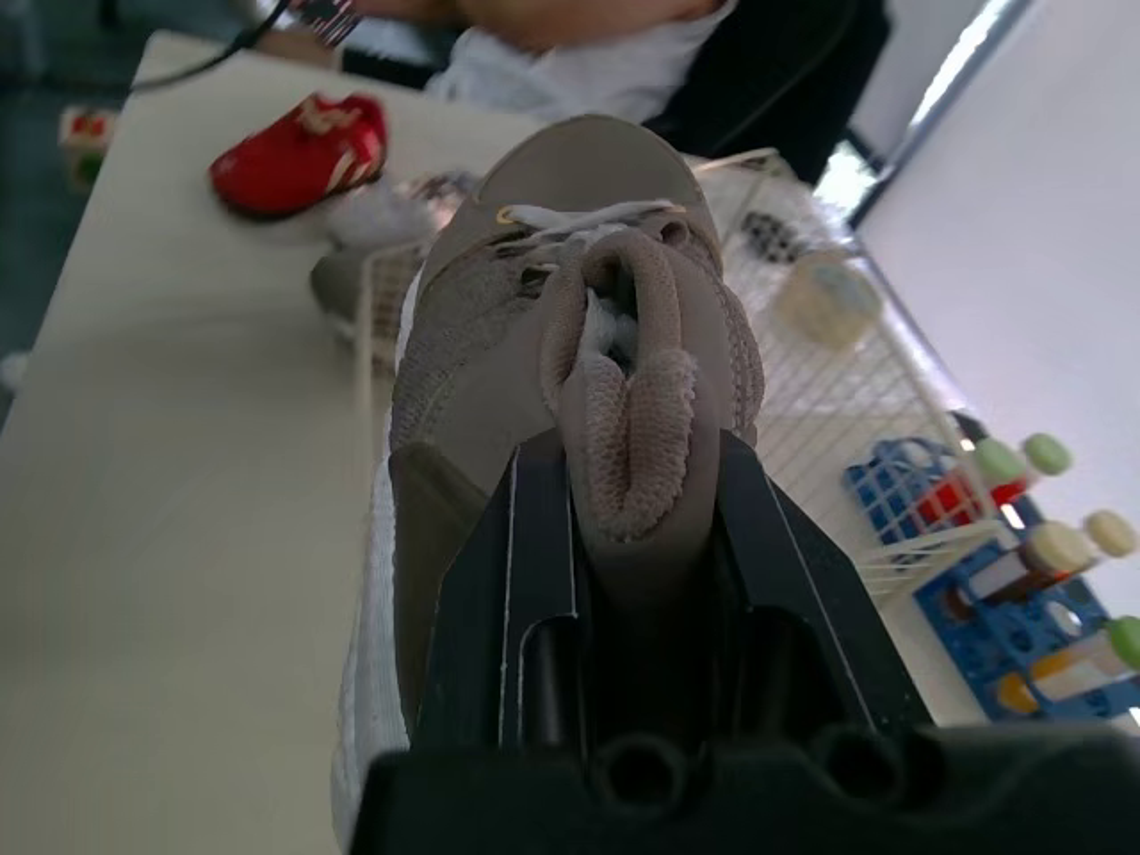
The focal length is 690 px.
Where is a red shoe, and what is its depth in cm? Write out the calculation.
Location: (326, 146)
Endpoints: (216, 190), (384, 120)
Size in the image = sqrt((384 - 216)**2 + (190 - 120)**2) = 182 px
Real size ~ 15.4 cm
Depth = focal length * real size / size in the image = 690 * 15.4 / 182 = 58.4 cm
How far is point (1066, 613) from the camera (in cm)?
48.1
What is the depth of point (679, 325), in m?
0.09
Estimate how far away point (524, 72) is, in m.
0.93
